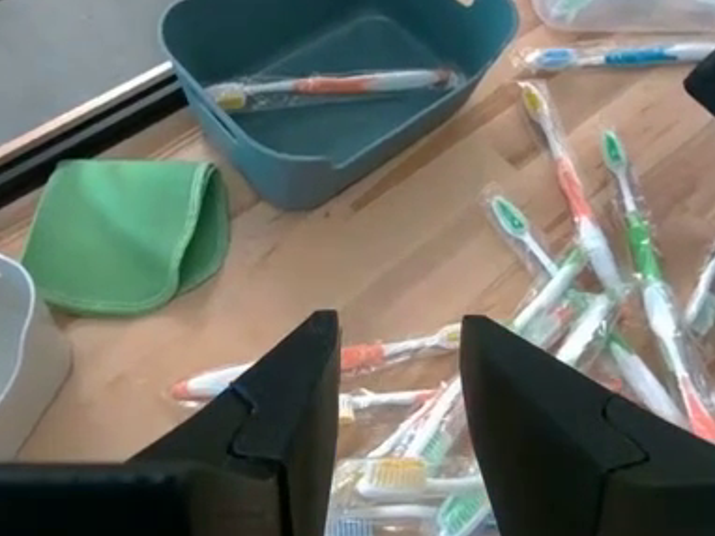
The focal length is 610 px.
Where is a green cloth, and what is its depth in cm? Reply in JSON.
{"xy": [126, 244], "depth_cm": 35.6}
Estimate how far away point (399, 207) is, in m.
0.40
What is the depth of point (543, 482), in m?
0.07
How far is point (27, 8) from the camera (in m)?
1.60
